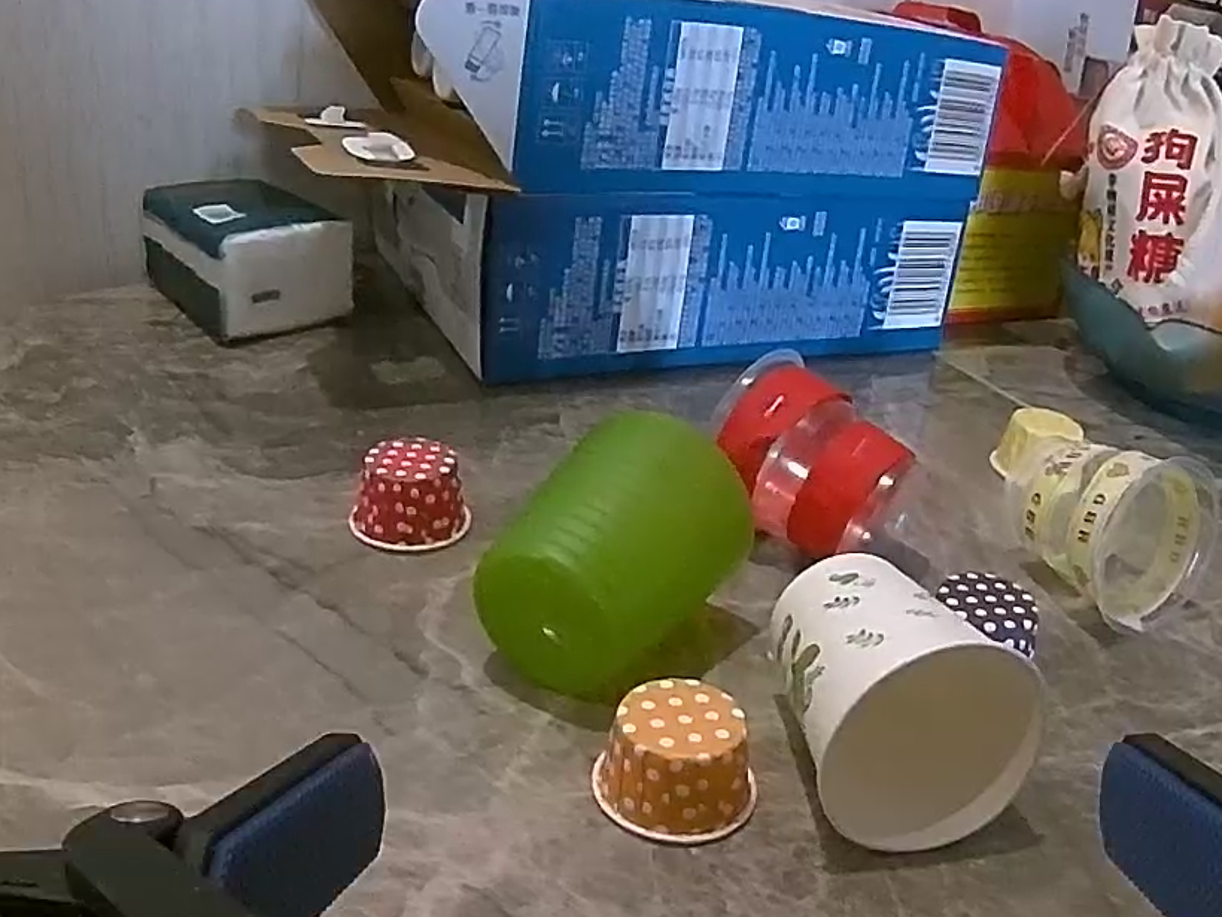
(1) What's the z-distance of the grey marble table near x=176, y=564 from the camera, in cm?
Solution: 39 cm
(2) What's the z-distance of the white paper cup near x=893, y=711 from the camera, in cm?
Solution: 29 cm
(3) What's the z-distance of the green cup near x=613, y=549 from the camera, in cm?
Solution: 35 cm
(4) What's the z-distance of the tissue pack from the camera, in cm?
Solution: 57 cm
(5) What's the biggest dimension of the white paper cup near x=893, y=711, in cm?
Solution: 9 cm
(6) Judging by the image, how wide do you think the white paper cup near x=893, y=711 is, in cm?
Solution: 7 cm
